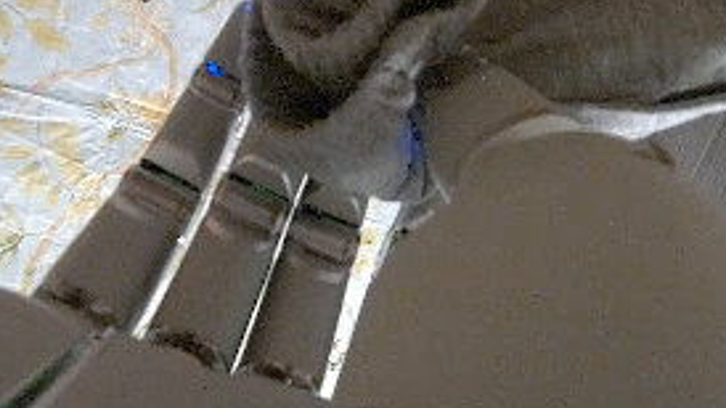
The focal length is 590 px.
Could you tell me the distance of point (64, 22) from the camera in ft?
1.89

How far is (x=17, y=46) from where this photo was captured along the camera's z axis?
558 mm

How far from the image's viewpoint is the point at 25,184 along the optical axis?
0.60 metres

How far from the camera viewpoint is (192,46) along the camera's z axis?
65.5 centimetres
